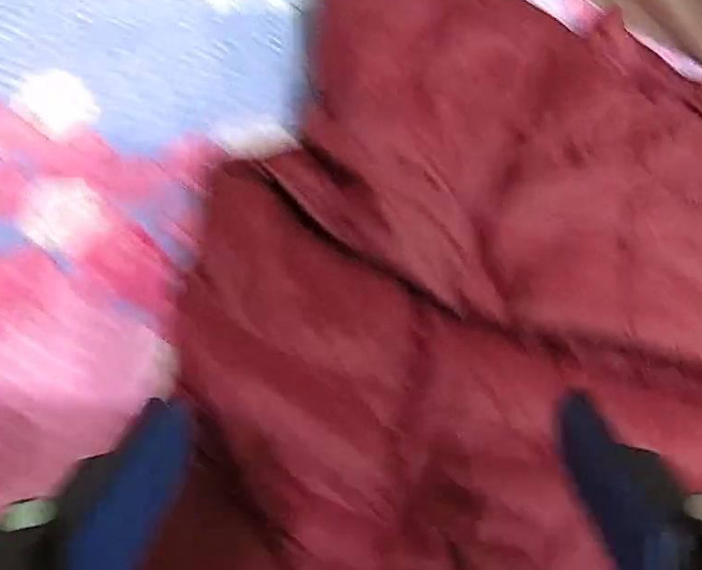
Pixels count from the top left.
**Where along the depth axis is pixel <208, 230>, counting from the camera?**
Roughly 0.201m.

**From pixel <693, 522>, how far is pixel <242, 173>?**
Roughly 0.193m.

**Which sits in front relative to the camera, pixel <156, 96> or pixel <84, 218>?**
Pixel <84, 218>.

